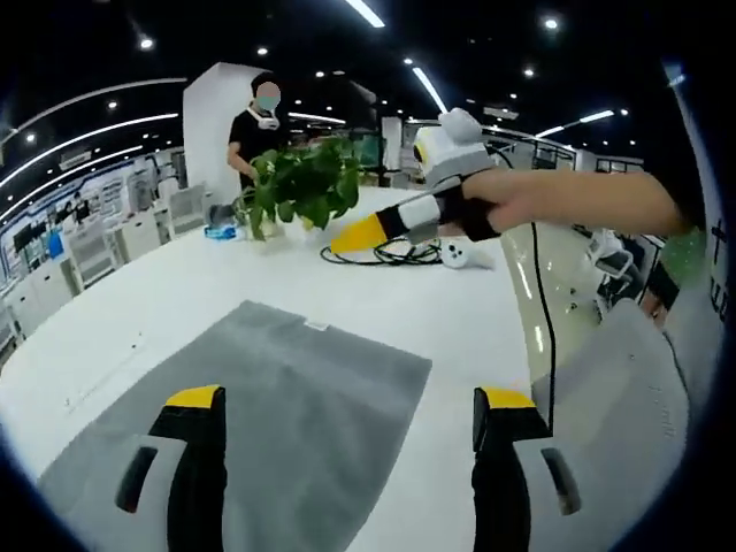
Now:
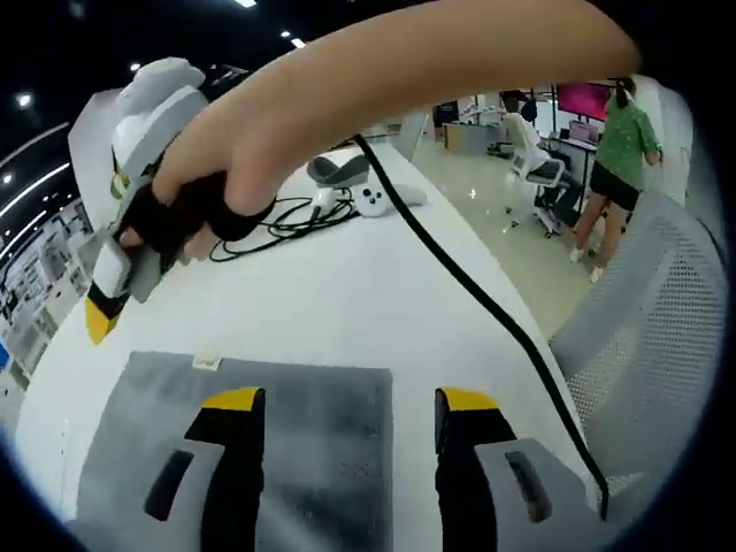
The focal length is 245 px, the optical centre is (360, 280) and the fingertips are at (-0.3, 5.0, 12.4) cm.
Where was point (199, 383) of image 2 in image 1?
[308, 336]
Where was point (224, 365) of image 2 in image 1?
[330, 329]
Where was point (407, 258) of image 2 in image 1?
[467, 304]
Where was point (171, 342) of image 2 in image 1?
[284, 304]
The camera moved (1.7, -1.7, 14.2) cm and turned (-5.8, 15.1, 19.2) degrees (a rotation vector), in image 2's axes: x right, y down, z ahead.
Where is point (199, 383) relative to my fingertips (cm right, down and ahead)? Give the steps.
Match in image 1: (308, 336)
Lens distortion: too large to triangulate
Depth ≈ 18.2 cm
Right of the camera ≈ -15.4 cm
Down from the camera ≈ 9.9 cm
From the fingertips = (right, down, depth) − fingertips = (-15.4, 9.9, 18.2) − (-0.3, 5.0, 12.4) = (-15.1, 4.9, 5.8) cm
Would the fingertips close on that exact spot? no
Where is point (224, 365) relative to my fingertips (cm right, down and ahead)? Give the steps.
Match in image 1: (330, 329)
Lens distortion: too large to triangulate
Depth ≈ 20.0 cm
Right of the camera ≈ -13.1 cm
Down from the camera ≈ 8.2 cm
From the fingertips = (right, down, depth) − fingertips = (-13.1, 8.2, 20.0) − (-0.3, 5.0, 12.4) = (-12.8, 3.2, 7.6) cm
Would the fingertips close on that exact spot? no
